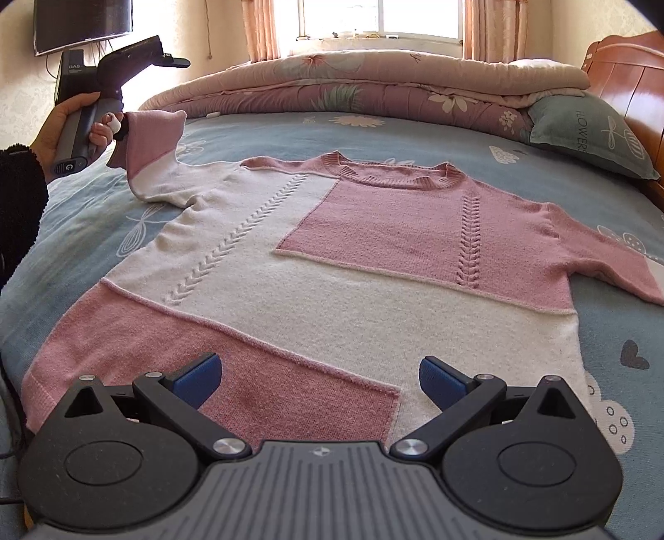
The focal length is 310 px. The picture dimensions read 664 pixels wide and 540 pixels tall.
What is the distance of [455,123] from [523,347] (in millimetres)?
803

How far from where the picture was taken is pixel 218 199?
0.384m

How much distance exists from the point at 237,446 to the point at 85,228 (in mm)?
493

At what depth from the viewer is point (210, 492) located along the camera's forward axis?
0.139 feet

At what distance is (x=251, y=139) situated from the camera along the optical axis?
0.634 metres

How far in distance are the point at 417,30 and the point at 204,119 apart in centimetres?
198.1

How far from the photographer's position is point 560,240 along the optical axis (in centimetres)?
28.0

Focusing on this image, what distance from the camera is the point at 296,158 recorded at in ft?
1.666

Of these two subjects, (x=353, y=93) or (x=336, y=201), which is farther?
(x=353, y=93)

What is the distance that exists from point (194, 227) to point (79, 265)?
16.8cm

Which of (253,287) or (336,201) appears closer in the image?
(253,287)

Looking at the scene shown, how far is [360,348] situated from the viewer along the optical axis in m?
0.200

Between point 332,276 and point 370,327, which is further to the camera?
point 332,276

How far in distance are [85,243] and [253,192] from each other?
0.844ft

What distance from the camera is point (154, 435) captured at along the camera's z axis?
5.4 cm

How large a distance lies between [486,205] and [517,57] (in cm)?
222.4

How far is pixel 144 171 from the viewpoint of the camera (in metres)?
0.414

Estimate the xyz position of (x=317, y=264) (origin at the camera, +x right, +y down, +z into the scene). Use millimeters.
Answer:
(-3, -18, 268)

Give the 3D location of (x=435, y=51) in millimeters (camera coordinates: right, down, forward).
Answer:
(869, -1775, 1735)

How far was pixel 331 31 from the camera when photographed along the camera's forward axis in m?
1.945

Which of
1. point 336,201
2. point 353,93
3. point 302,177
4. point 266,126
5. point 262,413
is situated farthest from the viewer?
point 353,93

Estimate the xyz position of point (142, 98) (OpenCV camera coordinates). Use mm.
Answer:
(-1209, -1259, 1546)

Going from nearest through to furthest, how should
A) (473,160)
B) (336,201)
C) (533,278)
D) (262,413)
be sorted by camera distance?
1. (262,413)
2. (533,278)
3. (336,201)
4. (473,160)
